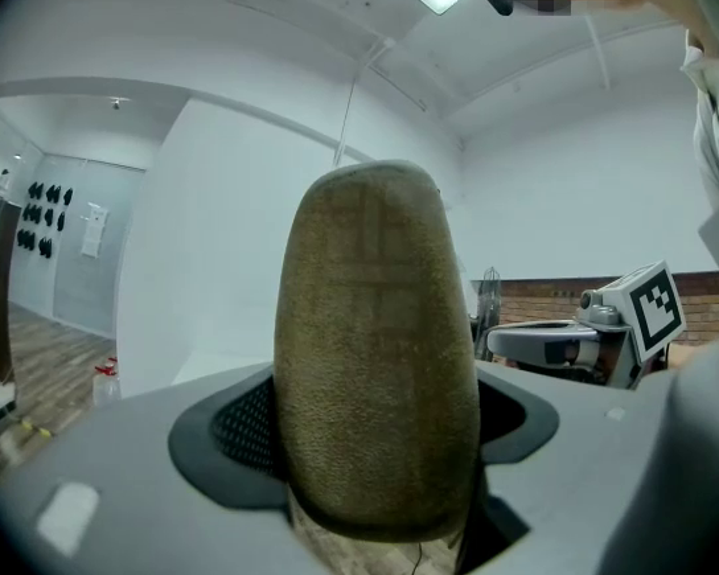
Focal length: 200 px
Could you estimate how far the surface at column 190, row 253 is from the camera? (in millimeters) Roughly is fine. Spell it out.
seven hundred fifty-seven millimetres

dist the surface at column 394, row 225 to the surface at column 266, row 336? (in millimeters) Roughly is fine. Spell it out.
one thousand fifty millimetres

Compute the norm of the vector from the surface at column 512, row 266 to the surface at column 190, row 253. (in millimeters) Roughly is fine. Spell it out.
two thousand eighty-seven millimetres

